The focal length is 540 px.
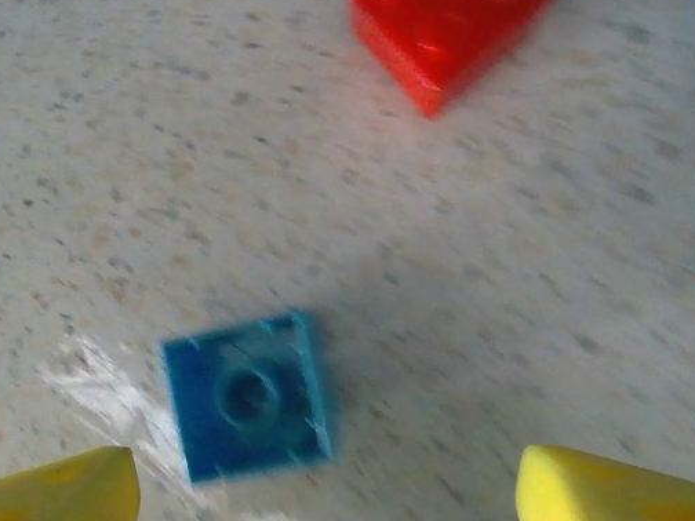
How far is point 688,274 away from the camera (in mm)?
126

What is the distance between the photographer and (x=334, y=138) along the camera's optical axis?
0.447 feet

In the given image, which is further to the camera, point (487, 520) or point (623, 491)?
point (487, 520)

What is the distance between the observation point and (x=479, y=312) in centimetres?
13.0

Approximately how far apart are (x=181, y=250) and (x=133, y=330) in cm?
2.4

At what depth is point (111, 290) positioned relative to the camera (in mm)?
138

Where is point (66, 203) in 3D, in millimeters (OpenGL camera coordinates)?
(-76, 15, -142)

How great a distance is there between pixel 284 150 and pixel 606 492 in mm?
101

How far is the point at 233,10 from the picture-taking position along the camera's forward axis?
142 mm

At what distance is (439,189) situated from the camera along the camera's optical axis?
0.133 m

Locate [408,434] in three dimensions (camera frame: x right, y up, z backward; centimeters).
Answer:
(1.5, -4.2, -12.9)

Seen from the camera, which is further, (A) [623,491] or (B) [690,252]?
(B) [690,252]

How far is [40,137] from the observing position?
14.4 cm

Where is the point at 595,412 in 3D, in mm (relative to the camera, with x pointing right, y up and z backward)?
(57, -35, -126)

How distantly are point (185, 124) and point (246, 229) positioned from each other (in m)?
0.033

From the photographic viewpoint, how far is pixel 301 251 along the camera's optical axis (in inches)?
5.31

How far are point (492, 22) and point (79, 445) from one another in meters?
0.142

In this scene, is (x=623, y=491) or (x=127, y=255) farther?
(x=127, y=255)

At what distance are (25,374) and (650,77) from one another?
0.570 ft

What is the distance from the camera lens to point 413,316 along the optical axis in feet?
0.430
